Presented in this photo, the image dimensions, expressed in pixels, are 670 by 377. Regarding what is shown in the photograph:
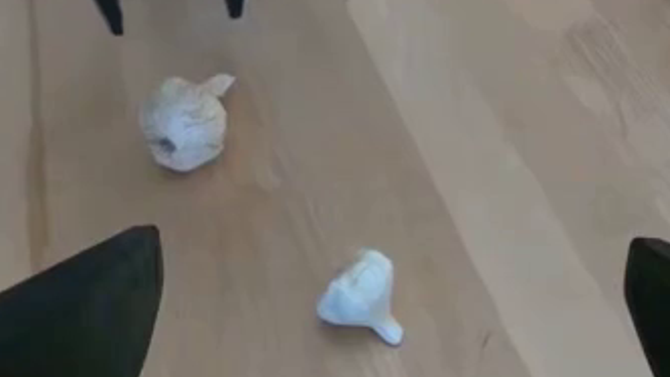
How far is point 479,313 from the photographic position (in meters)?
0.286

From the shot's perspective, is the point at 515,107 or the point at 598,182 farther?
the point at 515,107

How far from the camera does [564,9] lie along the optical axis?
15.22 inches

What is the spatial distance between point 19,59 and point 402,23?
0.759 ft

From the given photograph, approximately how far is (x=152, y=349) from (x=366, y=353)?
92 millimetres

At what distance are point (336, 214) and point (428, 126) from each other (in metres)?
0.072

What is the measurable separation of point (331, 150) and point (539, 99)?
11.6 centimetres

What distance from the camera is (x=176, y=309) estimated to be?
0.970ft

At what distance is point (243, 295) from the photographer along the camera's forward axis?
0.298 meters

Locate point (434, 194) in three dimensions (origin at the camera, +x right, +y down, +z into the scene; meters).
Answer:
(0.049, 0.003, 0.320)

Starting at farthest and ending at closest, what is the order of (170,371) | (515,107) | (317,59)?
(317,59) → (515,107) → (170,371)

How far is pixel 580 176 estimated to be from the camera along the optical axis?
1.053ft

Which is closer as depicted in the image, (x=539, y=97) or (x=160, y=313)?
(x=160, y=313)

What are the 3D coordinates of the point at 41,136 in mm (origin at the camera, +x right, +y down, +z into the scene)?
(-159, -29, 355)

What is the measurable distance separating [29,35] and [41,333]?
0.383 m

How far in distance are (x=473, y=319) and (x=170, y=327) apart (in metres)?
0.131

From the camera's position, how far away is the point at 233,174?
33.4 centimetres

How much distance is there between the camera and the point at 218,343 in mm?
286

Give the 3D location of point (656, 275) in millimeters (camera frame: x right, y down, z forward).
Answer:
(49, 13, 99)

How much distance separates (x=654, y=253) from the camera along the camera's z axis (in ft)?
0.328

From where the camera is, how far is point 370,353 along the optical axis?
0.279 meters

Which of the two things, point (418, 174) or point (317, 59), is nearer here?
point (418, 174)

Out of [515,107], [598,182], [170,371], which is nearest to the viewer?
[170,371]
